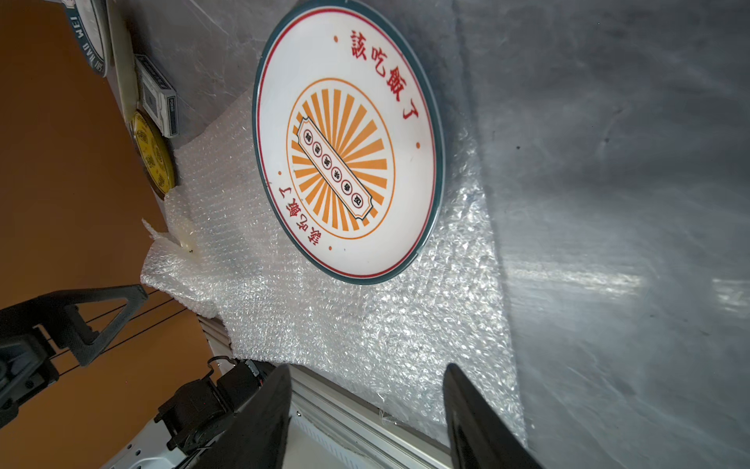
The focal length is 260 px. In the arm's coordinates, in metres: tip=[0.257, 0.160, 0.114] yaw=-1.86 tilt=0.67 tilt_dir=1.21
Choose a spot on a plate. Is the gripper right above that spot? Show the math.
Plate: pixel (347, 131)
Spot straight below the gripper: (471, 259)
Offset right in the image ≈ -0.097 m
Offset up in the image ≈ 0.068 m
Image right, in the arm's axes = (cos(yaw), sin(yaw)) = (cos(-1.86), sin(-1.86)) = (-0.285, -0.958)
Image up, in the arm's axes = (-sin(yaw), cos(yaw)) = (0.958, -0.285)
Move = offset right * image right + offset up * image up = -0.097 * (-0.285, -0.958) + 0.068 * (0.958, -0.285) = (0.093, 0.074) m
Target = tip + move = (0.257, 0.160) + (0.093, 0.074) = (0.350, 0.234) m
Distance to move = sqrt(0.093^2 + 0.074^2) = 0.119 m
Lined up (within 0.02 m)? 0.119 >= 0.02, so no
